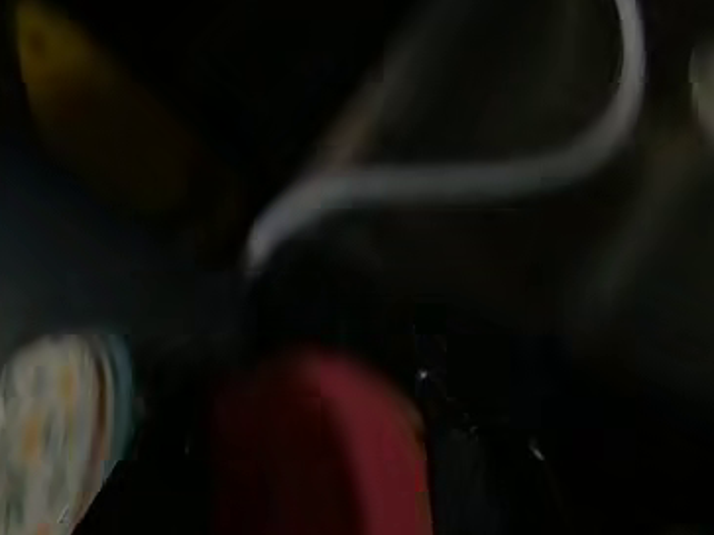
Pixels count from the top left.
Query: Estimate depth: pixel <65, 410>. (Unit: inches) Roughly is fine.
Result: I'd estimate 10 inches.
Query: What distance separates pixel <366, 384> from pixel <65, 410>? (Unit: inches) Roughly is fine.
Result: That's roughly 4 inches.
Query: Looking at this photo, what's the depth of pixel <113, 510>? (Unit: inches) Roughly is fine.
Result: I'd estimate 3 inches.
